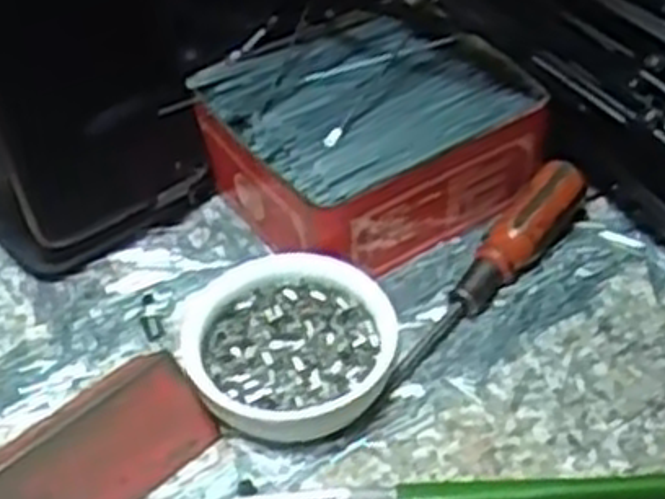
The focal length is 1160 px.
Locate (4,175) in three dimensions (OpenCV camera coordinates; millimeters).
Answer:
(-119, -27, 440)

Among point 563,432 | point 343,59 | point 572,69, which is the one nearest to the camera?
point 563,432

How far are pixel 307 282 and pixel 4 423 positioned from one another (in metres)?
0.12

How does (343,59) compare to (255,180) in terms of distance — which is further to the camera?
(343,59)

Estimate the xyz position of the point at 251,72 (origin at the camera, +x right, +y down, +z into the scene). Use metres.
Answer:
(-0.032, -0.072, 0.482)

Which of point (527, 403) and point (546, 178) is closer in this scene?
point (527, 403)

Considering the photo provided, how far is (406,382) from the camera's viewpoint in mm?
424

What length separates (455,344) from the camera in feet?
1.43

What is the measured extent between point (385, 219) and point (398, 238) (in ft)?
0.05

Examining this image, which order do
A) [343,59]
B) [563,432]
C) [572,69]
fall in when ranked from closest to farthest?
[563,432] < [572,69] < [343,59]

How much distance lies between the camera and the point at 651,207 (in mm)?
465

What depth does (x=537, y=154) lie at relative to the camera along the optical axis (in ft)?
1.57

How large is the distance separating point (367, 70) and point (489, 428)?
0.17m

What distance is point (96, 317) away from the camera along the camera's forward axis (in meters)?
0.45

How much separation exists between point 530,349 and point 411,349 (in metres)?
0.05

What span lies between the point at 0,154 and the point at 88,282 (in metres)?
0.06

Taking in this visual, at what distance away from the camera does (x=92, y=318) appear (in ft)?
1.49

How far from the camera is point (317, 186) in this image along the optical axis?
0.45 meters

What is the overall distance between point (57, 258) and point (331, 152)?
112 mm

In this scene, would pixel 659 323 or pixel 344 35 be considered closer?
pixel 659 323

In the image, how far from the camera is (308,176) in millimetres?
453

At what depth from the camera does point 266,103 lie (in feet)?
1.57

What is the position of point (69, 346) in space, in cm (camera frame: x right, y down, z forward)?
(-9.7, 3.6, 44.3)
